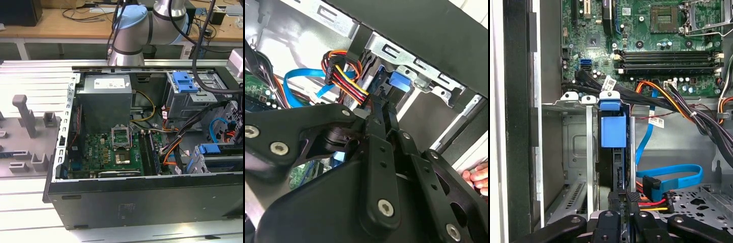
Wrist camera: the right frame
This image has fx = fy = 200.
How long would a straight line from pixel (679, 185) to the metal drive cage at (575, 152) be? The distance is about 18.5 centimetres.
Is it the case that the metal drive cage at (575, 152) lies farther from the camera than the red-yellow-black power plug at (669, 204)? Reply YES or NO. YES
Could you work out the distance between the red-yellow-black power plug at (669, 204) and the disk at (620, 167)? roughly 5.4 centimetres
Could you check if the disk at (620, 167) is closer to the camera than 8.4 centimetres? Reply YES or NO. NO
how far pixel (598, 151) from pixel (567, 94) Close to 5.6 centimetres.
How far is pixel (607, 166) from me, looking through this camera? 17.7 centimetres, roughly.
